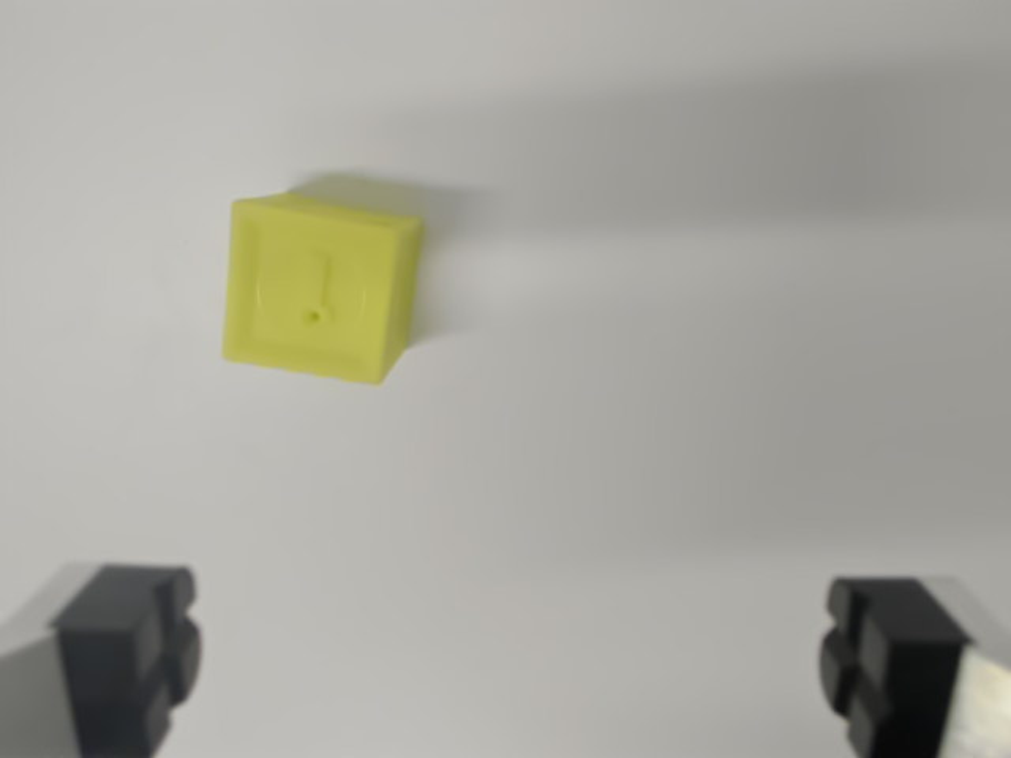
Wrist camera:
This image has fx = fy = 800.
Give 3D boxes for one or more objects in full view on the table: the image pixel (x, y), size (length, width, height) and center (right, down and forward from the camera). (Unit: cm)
yellow cube block: [316, 286]; [5.8, 5.6, 5.1]; [-6.3, -3.6, 29.5] cm

